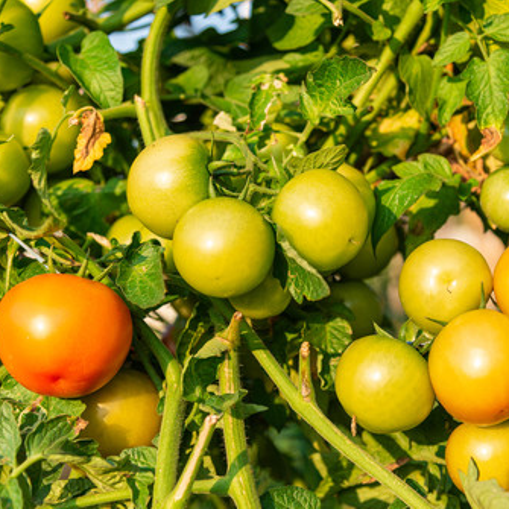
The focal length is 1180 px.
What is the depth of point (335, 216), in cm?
64.5
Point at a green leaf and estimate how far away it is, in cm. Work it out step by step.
Location: (491, 87)
Opposite edges: (486, 128), (494, 50)
Size in the image = √((494 − 486)² + (128 − 50)²) = 78 px
True size ≈ 4.6 cm
Distance = focal length × true size / size in the image = 1180 × 4.6 / 78 = 69.6 cm
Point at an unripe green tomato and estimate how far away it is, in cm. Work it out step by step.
Location: (167, 181)
Opposite edges: (146, 227), (189, 137)
Size in the image = √((189 − 146)² + (227 − 137)²) = 100 px
True size ≈ 5.5 cm
Distance = focal length × true size / size in the image = 1180 × 5.5 / 100 = 64.9 cm
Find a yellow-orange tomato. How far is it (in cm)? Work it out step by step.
Location: (485, 366)
Opposite edges: (471, 423), (499, 312)
Size in the image = √((499 − 471)² + (423 − 312)²) = 114 px
True size ≈ 6.0 cm
Distance = focal length × true size / size in the image = 1180 × 6.0 / 114 = 62.1 cm
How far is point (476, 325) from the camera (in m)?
0.624
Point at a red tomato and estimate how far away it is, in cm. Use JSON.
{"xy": [63, 335], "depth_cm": 62.9}
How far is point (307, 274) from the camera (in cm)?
64.6
